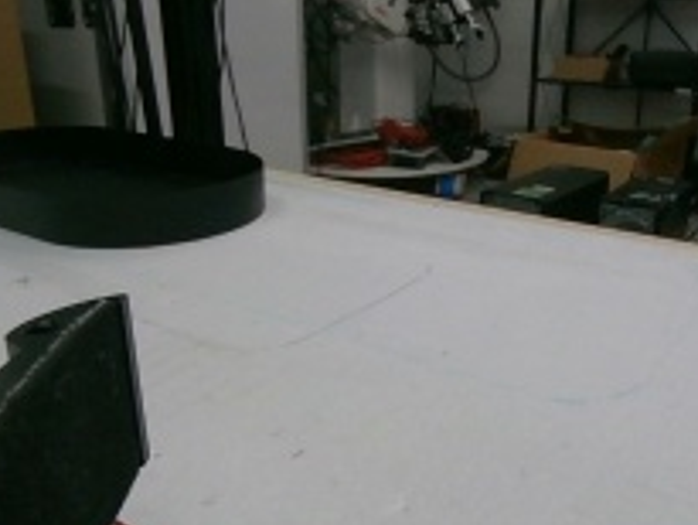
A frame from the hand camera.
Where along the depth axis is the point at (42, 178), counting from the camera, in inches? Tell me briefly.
Measured from the camera, the point at (42, 178) is 23.8 in away.
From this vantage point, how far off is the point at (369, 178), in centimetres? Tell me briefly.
From where the picture was taken, the point at (369, 178) is about 307.4 cm away.
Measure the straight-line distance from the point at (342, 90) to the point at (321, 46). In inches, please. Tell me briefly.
As the crow flies, the point at (342, 90) to the point at (321, 46) is 9.3 in.
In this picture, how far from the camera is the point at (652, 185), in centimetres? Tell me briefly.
From the viewpoint of this photo, the point at (652, 185) is 187.9 cm away.
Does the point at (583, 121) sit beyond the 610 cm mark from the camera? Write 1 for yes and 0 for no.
0
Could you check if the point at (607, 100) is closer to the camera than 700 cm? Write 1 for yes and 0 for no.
1
